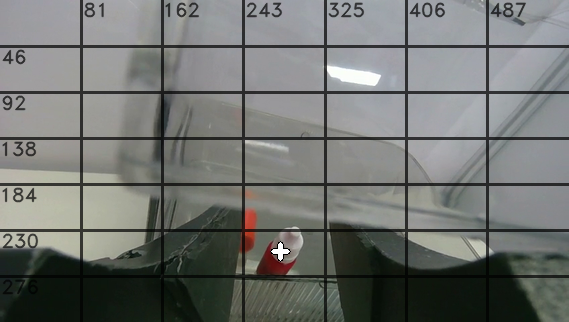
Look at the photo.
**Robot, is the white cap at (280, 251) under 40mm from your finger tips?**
Yep

